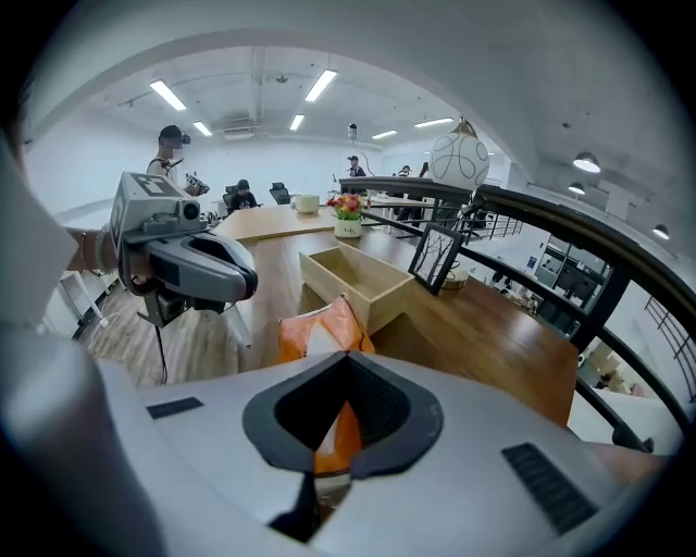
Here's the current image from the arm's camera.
Q1. So how far is point (222, 226) from point (295, 134), in millimetres? No need to be exact.
A1. My estimate is 5123 mm.

Q2. Need depth of point (295, 134) from the camera. Use millimetres. No need to be exact.
A2. The camera is 3998 mm from point (295, 134).

Q3. What's the distance from my viewpoint to point (222, 226), in millimetres? No need to be exact.
A3. That's 883 mm.

Q4. Relative to point (388, 246), how far back does point (312, 214) sit, in millimetres? No need to be exact.
A4. 462 mm.

Q5. How far is point (399, 348) from me, looking through this camera, in millimetres? No need to be exact.
A5. I'd estimate 243 mm.

Q6. What's the spatial distance between point (312, 214) and point (439, 164), in millimetres? No need to be exact.
A6. Roughly 973 mm in a straight line.

Q7. Would you say point (439, 164) sits under 200 mm away from the camera? Answer yes or no.
A7. No

